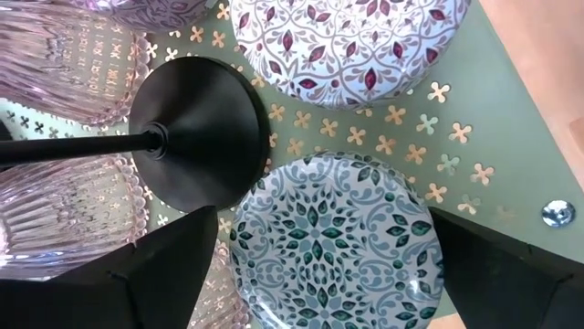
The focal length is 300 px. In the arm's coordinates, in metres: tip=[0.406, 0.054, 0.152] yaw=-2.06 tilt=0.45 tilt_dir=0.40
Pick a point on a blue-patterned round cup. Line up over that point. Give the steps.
Blue-patterned round cup: at (332, 241)
Where the gripper would land: (321, 219)
Gap right in the picture ≈ 0.011 m
Gap up in the picture ≈ 0.000 m
Picture right, in the arm's axes = (cos(yaw), sin(yaw)) = (cos(-2.06), sin(-2.06)) = (-0.470, -0.883)
Picture up, in the arm's axes = (-sin(yaw), cos(yaw)) = (0.883, -0.470)
Move = gap right × picture right + gap up × picture up = 0.011 × (-0.470, -0.883) + 0.000 × (0.883, -0.470) = (-0.005, -0.010) m
Goal = tip + move = (0.406, 0.054) + (-0.005, -0.010) = (0.401, 0.044) m
Length of the move = √((-0.005)² + (-0.010)²) = 0.011 m
Lined up already (within 0.02 m)? 0.011 < 0.02, so yes
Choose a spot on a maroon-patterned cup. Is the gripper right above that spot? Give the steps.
Maroon-patterned cup: at (342, 40)
Where the gripper would land: (321, 219)
Gap right in the picture ≈ 0.014 m
Gap up in the picture ≈ 0.052 m
Picture right, in the arm's axes = (cos(yaw), sin(yaw)) = (cos(-2.06), sin(-2.06)) = (-0.470, -0.883)
Picture up, in the arm's axes = (-sin(yaw), cos(yaw)) = (0.883, -0.470)
Move = gap right × picture right + gap up × picture up = 0.014 × (-0.470, -0.883) + 0.052 × (0.883, -0.470) = (0.039, -0.037) m
Goal = tip + move = (0.406, 0.054) + (0.039, -0.037) = (0.445, 0.017) m
Length of the move = √(0.039² + (-0.037)²) = 0.054 m
Lined up (within 0.02 m)? 0.054 ≥ 0.02, so no
